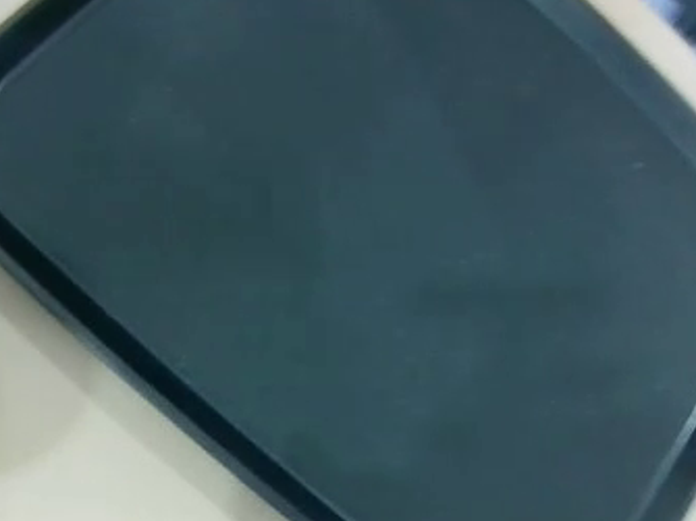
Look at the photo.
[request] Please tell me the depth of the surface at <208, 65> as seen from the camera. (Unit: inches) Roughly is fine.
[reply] 12 inches
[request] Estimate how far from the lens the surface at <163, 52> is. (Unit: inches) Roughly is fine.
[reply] 11 inches
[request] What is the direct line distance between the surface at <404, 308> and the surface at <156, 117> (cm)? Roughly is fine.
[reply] 12 centimetres
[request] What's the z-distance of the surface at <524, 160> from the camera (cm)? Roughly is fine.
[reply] 32 centimetres
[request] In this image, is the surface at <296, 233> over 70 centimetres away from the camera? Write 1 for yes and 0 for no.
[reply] 0
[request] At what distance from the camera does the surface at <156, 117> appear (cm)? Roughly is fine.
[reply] 28 centimetres
